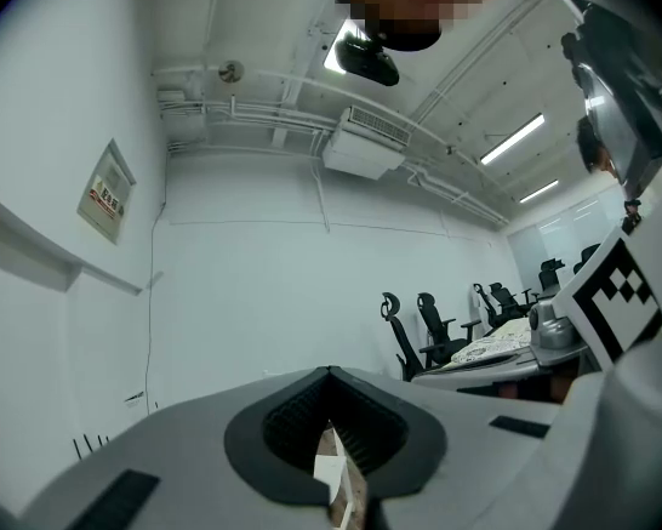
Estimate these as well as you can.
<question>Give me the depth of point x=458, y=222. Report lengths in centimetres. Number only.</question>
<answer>340</answer>
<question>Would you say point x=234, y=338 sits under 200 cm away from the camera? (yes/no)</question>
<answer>yes</answer>
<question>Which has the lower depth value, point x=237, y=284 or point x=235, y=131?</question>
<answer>point x=237, y=284</answer>
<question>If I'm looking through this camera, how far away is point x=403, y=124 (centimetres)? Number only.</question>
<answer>185</answer>
